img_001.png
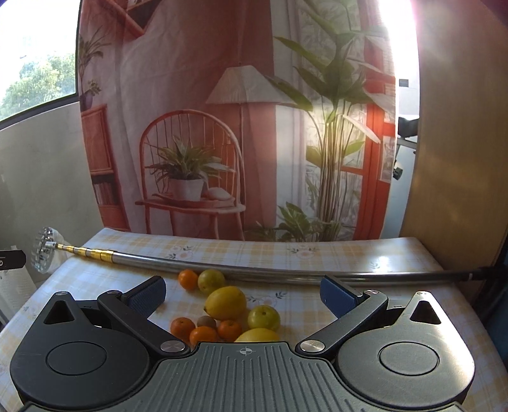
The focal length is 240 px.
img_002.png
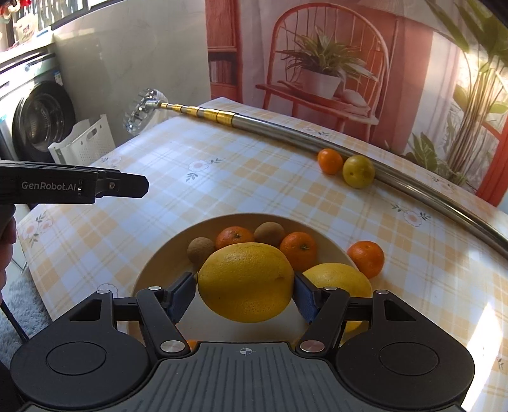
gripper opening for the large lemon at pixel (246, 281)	5.2 centimetres
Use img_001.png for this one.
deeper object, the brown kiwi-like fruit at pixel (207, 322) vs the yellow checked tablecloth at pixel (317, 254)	the yellow checked tablecloth
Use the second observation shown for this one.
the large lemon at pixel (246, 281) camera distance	11.7 centimetres
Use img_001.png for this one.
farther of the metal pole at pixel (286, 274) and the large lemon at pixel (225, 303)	the metal pole
